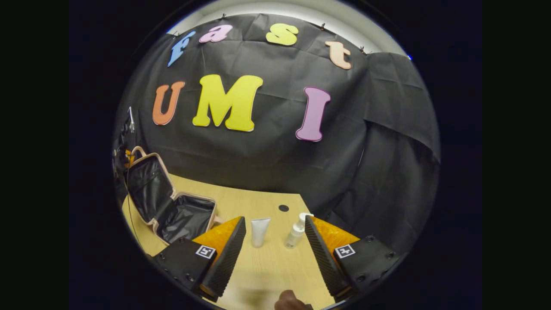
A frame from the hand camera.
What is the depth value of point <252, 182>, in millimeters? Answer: 811mm
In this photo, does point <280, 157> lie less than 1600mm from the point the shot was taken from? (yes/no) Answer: yes
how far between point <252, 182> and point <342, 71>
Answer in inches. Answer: 37.5in
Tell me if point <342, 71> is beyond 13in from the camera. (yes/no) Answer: yes
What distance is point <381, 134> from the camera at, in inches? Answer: 27.4in
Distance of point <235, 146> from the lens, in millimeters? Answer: 710mm
